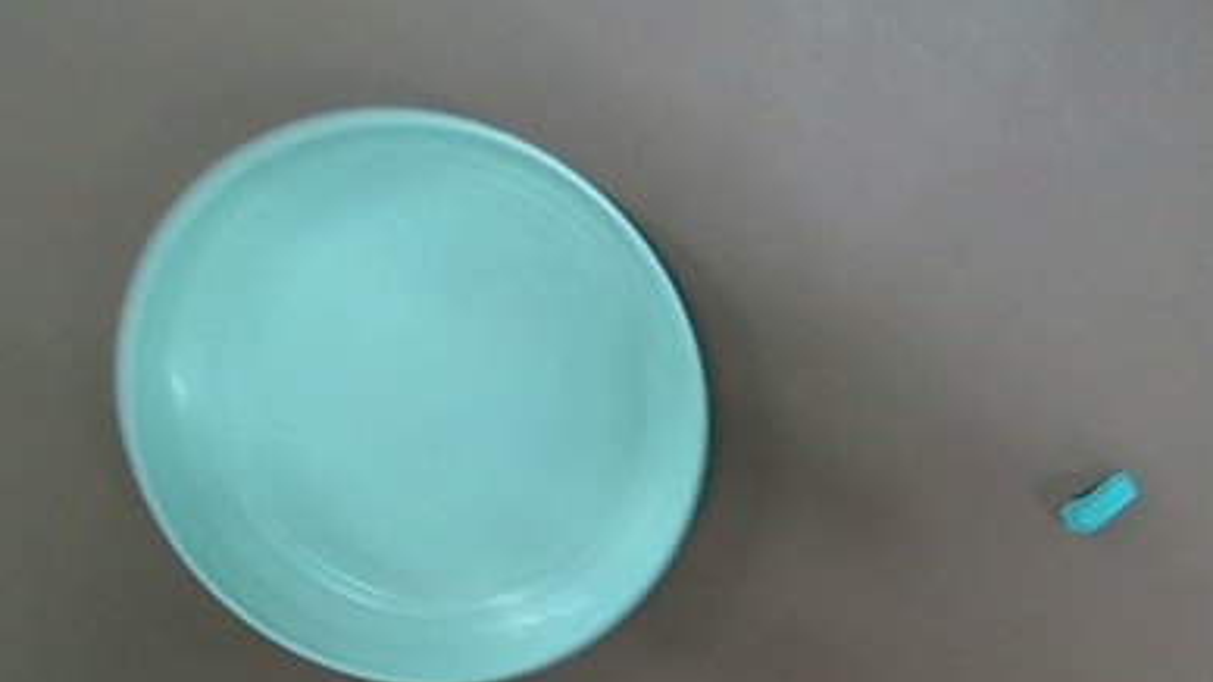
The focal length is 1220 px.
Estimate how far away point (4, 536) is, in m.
0.44
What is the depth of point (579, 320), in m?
0.41
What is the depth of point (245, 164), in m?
0.38
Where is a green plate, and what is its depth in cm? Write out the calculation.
Location: (411, 380)
Edges: (197, 183), (626, 612)
Apparent span = sqrt((626 - 197)^2 + (612 - 183)^2) = 607 px
True span ≈ 19.8 cm
Distance from the camera = focal length * true span / apparent span = 1220 * 19.8 / 607 = 39.8 cm
